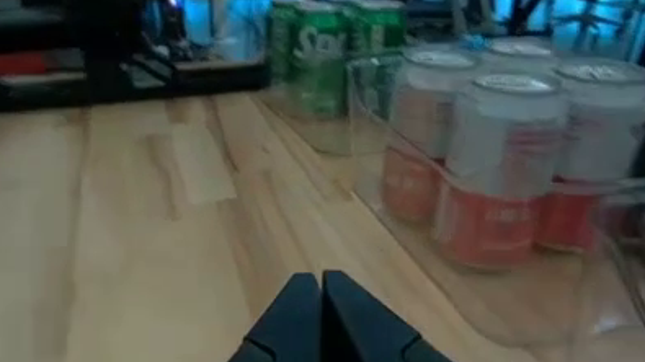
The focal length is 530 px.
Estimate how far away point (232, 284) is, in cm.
35.5
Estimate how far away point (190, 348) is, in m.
0.30
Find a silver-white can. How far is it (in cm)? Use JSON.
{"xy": [603, 83], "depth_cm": 31.8}
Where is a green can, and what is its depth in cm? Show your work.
Position in the image: (320, 46)
Opposite edges: (319, 2), (319, 118)
Size in the image = 118 - 2 = 116 px
Physical size ≈ 12.8 cm
Distance = focal length · physical size / size in the image = 530 · 12.8 / 116 = 58.5 cm
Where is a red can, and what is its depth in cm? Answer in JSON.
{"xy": [484, 230], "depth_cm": 33.9}
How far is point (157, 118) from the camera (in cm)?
65.2
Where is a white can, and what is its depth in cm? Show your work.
Position in the image: (513, 108)
Opposite edges: (498, 196), (517, 73)
Size in the image = √((517 - 498)² + (196 - 73)²) = 124 px
Physical size ≈ 7.6 cm
Distance = focal length · physical size / size in the image = 530 · 7.6 / 124 = 32.5 cm
